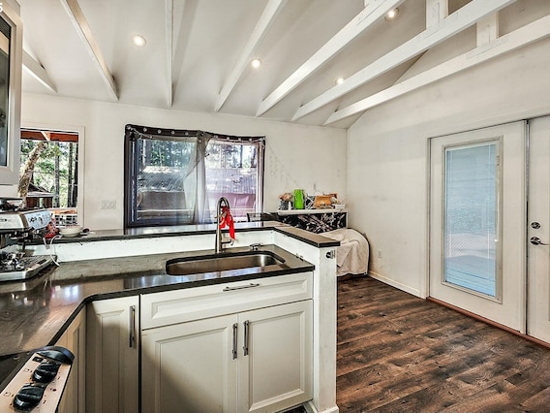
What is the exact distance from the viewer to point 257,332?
1.47 metres

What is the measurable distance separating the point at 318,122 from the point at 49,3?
3.48 metres

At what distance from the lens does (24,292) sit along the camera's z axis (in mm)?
1151

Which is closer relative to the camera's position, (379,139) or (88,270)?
(88,270)

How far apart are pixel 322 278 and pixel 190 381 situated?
0.88 meters

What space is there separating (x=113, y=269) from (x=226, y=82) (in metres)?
2.56

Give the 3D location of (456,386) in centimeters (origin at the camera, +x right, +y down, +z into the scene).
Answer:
(127, 126, 188)

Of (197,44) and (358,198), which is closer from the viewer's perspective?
(197,44)

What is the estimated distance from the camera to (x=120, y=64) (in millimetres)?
2798

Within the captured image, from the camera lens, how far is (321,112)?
4.21m

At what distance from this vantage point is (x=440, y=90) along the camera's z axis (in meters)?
3.23

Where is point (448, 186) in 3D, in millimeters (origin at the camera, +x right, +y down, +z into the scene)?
(2086, -239, 3223)

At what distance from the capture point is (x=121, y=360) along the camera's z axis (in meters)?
1.19

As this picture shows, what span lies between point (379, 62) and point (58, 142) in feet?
12.1

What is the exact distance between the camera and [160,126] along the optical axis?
11.7 feet

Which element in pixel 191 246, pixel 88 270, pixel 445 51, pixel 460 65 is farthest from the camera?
pixel 445 51

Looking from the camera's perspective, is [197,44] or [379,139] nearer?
[197,44]

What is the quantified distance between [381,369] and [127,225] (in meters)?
3.23

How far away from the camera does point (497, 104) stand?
106 inches

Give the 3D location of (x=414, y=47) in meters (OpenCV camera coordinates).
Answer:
(1.14, -1.30, 2.18)

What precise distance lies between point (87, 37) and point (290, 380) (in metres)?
2.97

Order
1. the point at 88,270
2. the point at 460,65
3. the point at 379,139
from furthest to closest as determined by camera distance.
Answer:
the point at 379,139 → the point at 460,65 → the point at 88,270

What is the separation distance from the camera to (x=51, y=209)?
10.1ft
